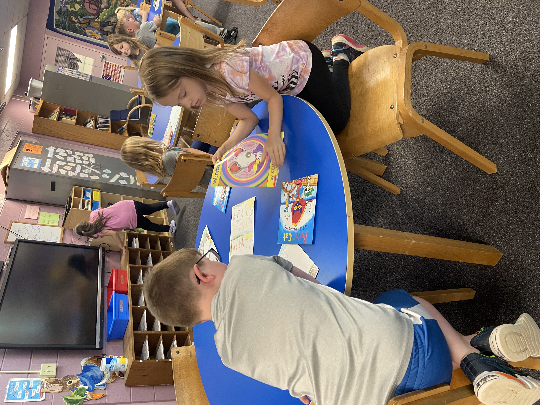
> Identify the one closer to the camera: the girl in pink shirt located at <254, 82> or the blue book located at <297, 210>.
the blue book
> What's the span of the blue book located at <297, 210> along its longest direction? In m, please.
approximately 0.20m
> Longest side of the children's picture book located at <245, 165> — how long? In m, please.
approximately 0.31m
